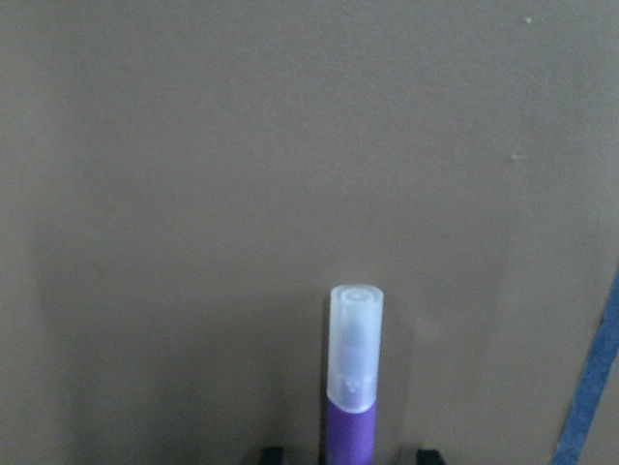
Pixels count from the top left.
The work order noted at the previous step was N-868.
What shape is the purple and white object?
It is a slim, straight cylinder.

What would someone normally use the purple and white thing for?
Writing or drawing

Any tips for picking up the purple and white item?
Grip it gently around the middle so that the pale end doesn't get pulled off.

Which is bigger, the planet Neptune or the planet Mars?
Neptune

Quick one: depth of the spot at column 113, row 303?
0.140 meters

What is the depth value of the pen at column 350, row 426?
0.138 meters

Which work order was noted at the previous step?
N-868

